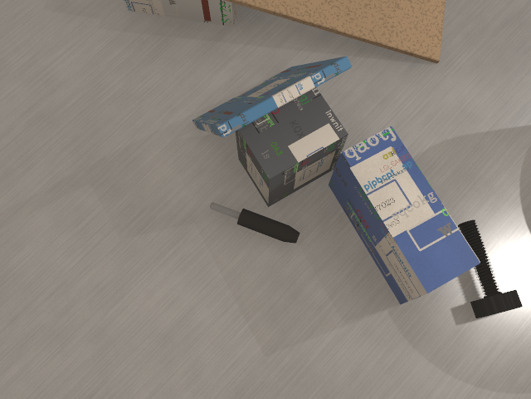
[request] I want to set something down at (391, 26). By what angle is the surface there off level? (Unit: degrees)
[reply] 13
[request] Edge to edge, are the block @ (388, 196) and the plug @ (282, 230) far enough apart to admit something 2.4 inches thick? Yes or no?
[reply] No
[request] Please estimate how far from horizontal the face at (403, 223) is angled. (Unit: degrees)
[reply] 0
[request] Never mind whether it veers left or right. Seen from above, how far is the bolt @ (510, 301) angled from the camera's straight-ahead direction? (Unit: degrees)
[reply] 15
